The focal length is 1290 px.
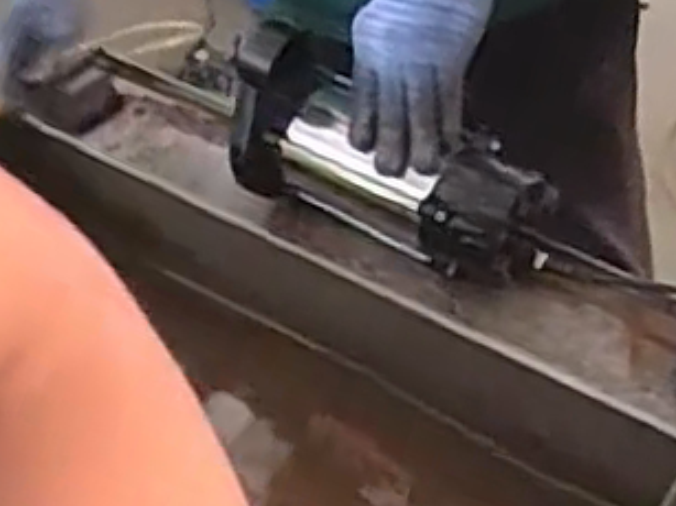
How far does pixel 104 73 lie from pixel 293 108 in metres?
0.264

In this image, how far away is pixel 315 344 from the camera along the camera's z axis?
108.9 cm

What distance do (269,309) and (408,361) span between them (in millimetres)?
151

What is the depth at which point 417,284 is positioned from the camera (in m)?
0.984

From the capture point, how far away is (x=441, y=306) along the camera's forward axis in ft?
3.175

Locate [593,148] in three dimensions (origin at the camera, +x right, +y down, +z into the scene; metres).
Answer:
(0.232, -0.095, 1.158)

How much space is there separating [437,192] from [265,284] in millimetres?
204

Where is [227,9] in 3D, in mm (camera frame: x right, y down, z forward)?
(-208, -461, 2433)

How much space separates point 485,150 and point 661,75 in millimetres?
1161

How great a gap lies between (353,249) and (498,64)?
250mm

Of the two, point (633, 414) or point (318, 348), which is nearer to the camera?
point (633, 414)

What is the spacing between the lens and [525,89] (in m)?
1.146

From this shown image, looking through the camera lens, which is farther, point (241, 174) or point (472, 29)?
point (241, 174)

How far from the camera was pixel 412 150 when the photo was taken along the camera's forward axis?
93.1 centimetres

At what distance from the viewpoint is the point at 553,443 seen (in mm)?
935

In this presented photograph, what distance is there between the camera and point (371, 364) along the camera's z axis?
3.438 ft

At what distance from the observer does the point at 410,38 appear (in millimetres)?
913

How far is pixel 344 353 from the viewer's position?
106.4 centimetres

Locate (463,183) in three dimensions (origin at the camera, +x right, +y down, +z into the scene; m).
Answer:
(0.092, -0.051, 0.937)

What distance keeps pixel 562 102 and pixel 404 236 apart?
25.6 cm
